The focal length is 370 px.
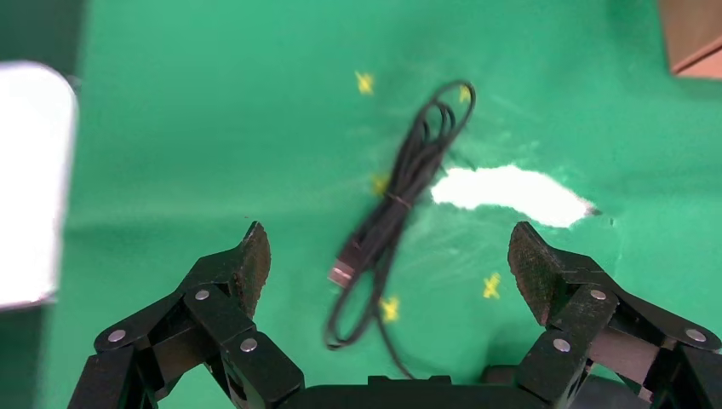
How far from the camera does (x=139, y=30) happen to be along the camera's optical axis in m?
0.266

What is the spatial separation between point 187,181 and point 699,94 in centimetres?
40.3

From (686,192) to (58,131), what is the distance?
1.488 ft

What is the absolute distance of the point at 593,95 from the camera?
0.292 m

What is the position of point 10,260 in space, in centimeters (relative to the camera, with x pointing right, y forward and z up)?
(-21.7, 22.6, -3.2)

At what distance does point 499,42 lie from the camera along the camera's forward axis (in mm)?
294

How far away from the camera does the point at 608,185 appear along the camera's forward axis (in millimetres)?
276

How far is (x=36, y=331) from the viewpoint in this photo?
22.0 centimetres

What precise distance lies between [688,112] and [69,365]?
1.559ft

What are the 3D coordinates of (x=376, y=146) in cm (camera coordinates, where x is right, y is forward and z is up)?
(0.9, 26.5, 4.5)

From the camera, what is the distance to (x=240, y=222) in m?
0.244

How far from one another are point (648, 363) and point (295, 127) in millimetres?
229

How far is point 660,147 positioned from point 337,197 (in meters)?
0.255

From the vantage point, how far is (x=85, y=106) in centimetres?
25.0

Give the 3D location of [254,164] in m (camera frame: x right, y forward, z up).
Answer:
(-0.074, 0.253, 0.030)

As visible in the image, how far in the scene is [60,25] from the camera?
0.260m

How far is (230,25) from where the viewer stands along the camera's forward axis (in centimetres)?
27.4

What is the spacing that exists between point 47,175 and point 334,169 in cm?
18.6
